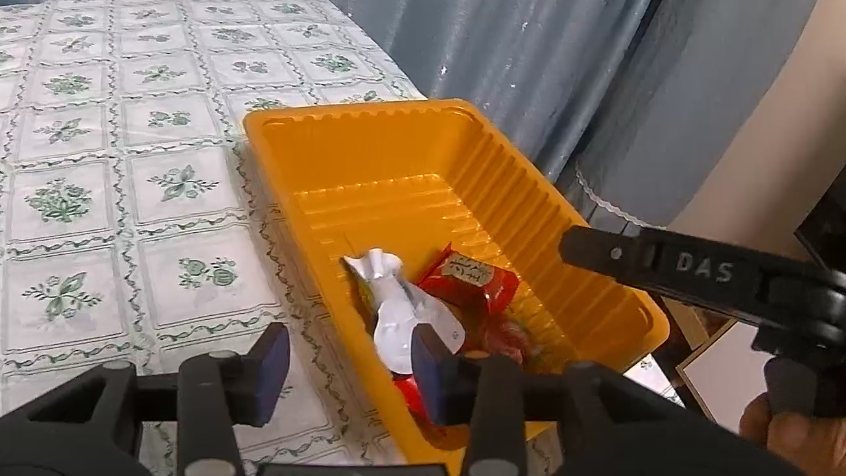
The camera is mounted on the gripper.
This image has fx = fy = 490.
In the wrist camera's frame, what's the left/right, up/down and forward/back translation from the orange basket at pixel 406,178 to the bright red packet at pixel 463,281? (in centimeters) 2.6cm to the right; 7.6cm down; 11.4cm back
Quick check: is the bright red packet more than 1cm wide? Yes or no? yes
